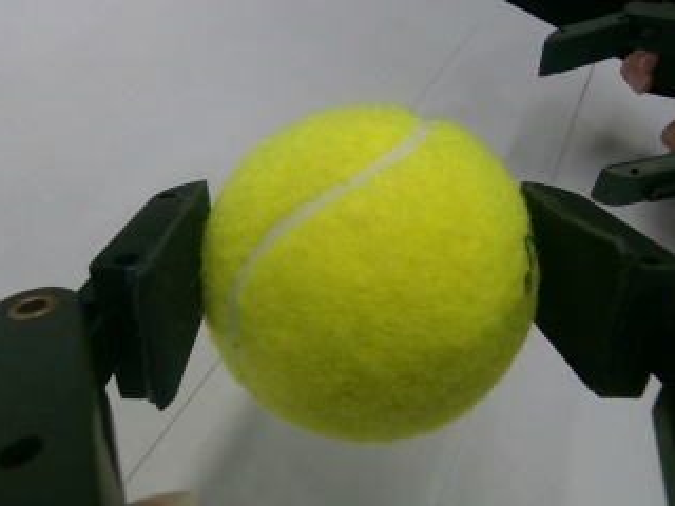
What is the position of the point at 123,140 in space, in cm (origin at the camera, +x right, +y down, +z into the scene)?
(-9.5, -5.0, 20.1)

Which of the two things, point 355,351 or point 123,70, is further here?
point 123,70

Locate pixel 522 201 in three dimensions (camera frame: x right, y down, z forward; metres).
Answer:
(0.037, -0.010, 0.091)

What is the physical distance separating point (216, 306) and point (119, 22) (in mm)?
224

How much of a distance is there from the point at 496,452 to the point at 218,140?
180 mm

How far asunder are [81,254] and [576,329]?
0.163m

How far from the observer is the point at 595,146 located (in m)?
0.304

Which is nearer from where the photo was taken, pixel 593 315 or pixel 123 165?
pixel 593 315

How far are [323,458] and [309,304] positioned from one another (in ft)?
0.323

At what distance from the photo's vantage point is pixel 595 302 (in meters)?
0.083

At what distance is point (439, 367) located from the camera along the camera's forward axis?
79 mm

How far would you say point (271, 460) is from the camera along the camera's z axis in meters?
0.150

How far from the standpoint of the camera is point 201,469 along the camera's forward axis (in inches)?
5.64

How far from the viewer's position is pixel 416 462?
16.2 cm

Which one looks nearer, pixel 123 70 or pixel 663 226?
pixel 123 70

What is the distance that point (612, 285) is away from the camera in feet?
0.259

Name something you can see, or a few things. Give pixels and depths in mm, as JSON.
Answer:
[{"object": "tennis ball", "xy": [370, 273], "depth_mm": 76}]

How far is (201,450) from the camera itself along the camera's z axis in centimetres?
14.6
